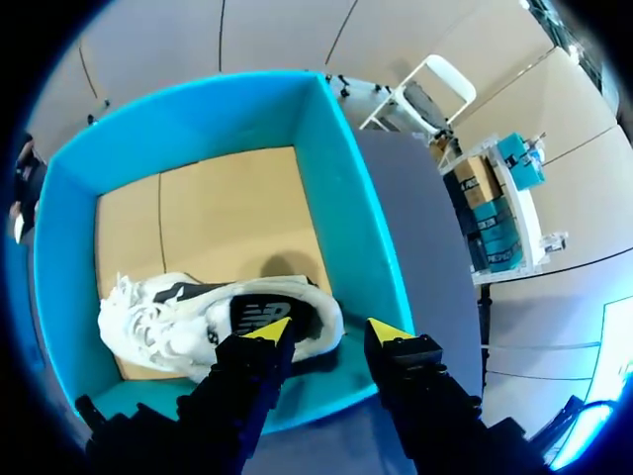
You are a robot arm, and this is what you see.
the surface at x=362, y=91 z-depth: 156.2 cm.
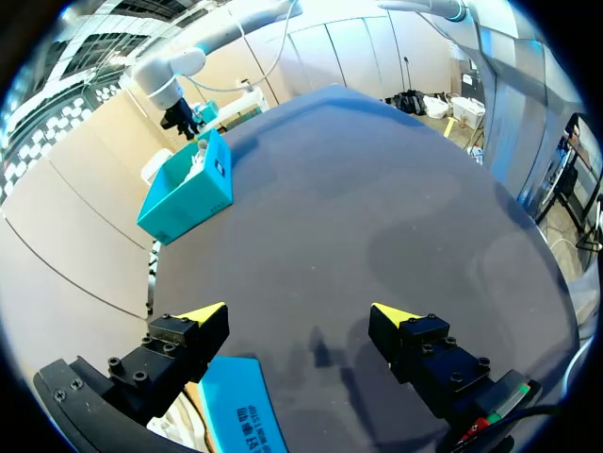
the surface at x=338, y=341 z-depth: 26.6 cm.
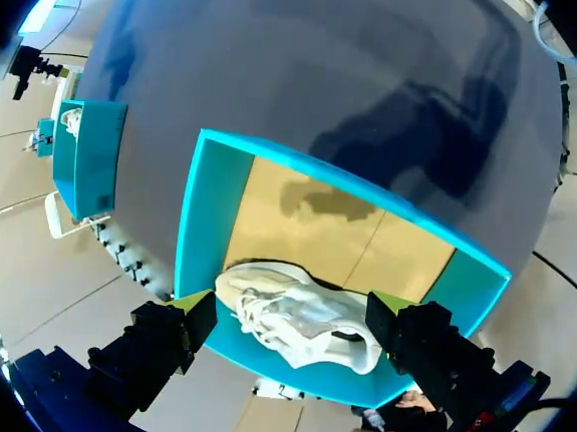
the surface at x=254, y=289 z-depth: 30.2 cm.
